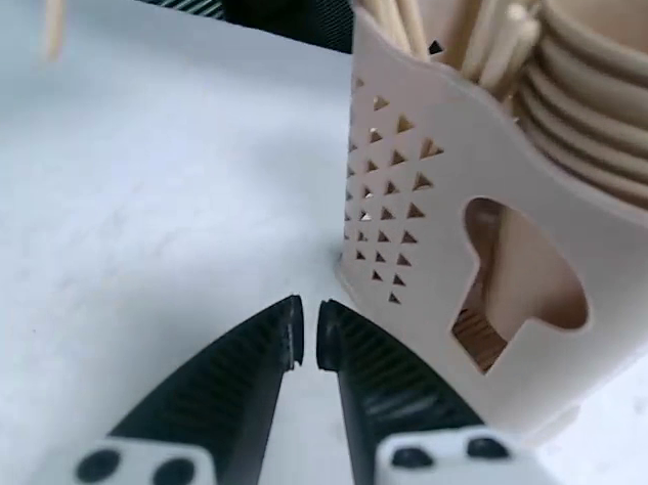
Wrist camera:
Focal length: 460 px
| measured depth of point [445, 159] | 14.6 centimetres. |
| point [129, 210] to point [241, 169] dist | 8.1 centimetres. |
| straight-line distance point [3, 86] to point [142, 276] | 27.6 centimetres. |
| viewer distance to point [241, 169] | 34.1 centimetres. |
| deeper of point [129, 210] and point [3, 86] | Point [3, 86]. |
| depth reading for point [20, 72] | 43.0 centimetres. |
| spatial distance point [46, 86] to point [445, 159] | 40.5 centimetres. |
